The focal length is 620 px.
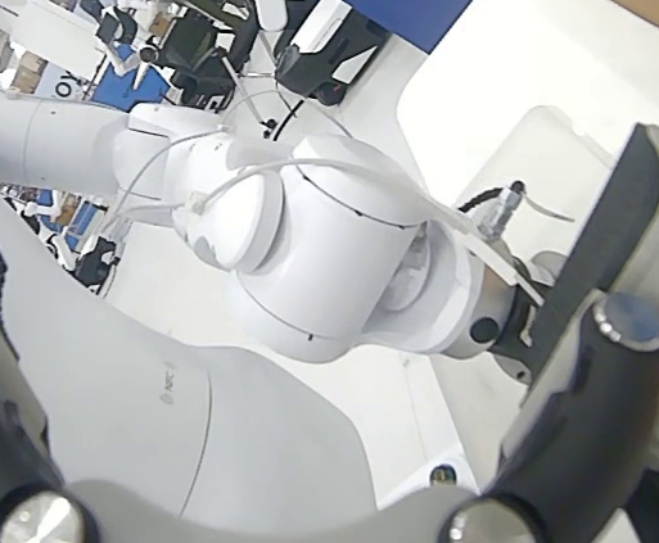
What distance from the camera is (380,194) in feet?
0.949

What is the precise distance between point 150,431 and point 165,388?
0.037m

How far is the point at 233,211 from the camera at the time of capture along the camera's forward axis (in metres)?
0.303

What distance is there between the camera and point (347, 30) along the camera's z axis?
7.296ft

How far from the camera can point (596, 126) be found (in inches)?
22.14

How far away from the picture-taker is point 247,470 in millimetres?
503

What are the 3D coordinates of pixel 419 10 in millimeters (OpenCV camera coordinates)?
(237, -614, 1394)

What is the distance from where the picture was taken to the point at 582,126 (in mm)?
577

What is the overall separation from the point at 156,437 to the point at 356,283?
0.238m

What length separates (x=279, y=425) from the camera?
54.7 centimetres

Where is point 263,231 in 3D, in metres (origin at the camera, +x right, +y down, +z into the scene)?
(-0.027, -0.020, 0.295)

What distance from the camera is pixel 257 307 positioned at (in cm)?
32.0

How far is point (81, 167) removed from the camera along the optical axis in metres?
0.449

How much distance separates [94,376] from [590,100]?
491 mm

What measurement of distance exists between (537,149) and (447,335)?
1.140 feet

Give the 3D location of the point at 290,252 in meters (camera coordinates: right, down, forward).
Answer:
(-0.014, -0.010, 0.299)

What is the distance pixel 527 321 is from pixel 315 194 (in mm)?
136
